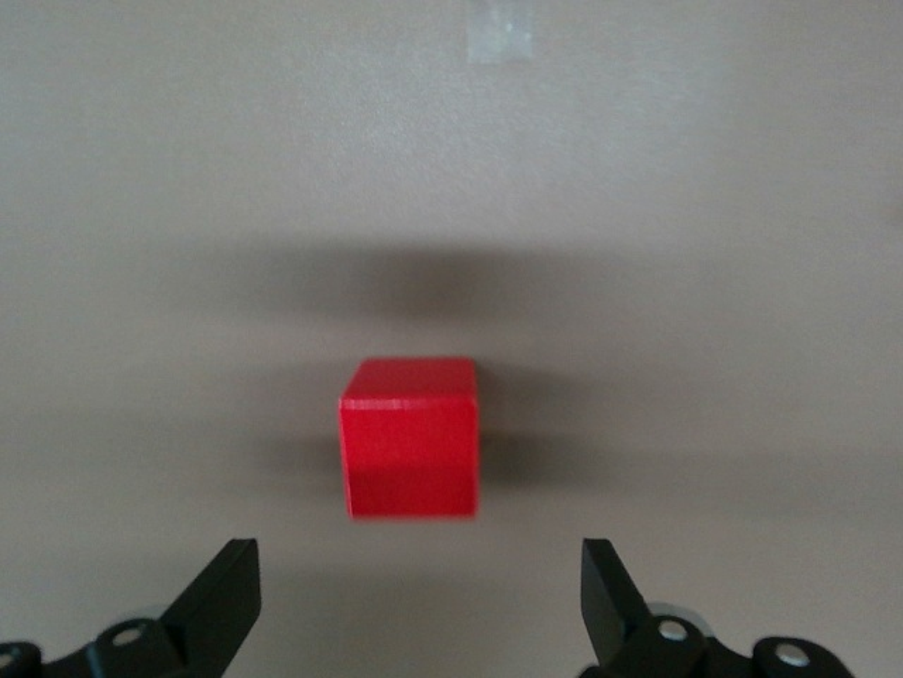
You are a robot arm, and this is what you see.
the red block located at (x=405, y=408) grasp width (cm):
4.9
